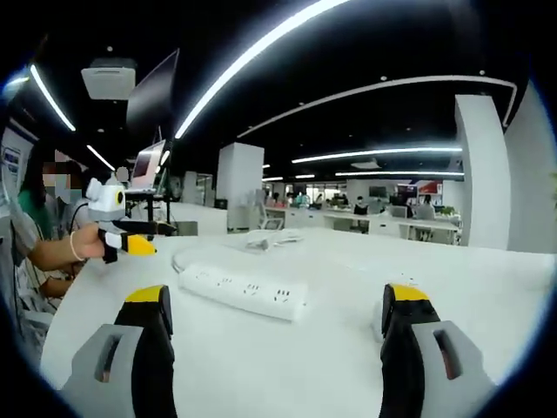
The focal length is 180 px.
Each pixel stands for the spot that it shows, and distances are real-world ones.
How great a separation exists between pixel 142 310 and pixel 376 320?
23.6 cm

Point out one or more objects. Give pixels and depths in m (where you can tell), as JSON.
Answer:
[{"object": "strip", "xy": [244, 292], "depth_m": 0.241}, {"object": "seated person", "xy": [39, 235]}]

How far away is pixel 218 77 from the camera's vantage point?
2.06 metres

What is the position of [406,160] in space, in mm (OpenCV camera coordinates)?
(3553, -1336, 4040)

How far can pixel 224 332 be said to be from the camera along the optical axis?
0.18 m

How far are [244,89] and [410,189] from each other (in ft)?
14.42

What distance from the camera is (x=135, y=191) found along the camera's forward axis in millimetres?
626

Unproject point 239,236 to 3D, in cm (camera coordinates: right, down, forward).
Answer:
(-15.5, 11.4, 75.5)

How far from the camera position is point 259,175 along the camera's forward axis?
4.72m

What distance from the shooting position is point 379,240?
758 millimetres

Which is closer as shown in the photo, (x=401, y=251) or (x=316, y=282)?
(x=316, y=282)

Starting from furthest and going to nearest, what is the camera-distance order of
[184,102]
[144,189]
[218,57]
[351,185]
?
[351,185] → [184,102] → [218,57] → [144,189]

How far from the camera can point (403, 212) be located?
2895 mm

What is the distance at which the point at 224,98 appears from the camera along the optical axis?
9.631 ft

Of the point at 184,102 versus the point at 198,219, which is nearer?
the point at 198,219

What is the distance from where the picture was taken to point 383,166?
176.00 inches

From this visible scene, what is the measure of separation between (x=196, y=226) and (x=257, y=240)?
170.9 cm

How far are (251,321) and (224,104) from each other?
382.7cm
